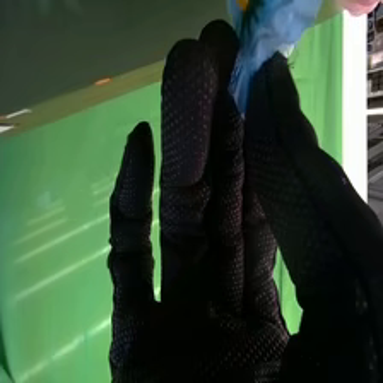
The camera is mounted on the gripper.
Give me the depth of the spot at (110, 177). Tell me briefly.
It's about 0.424 metres away.
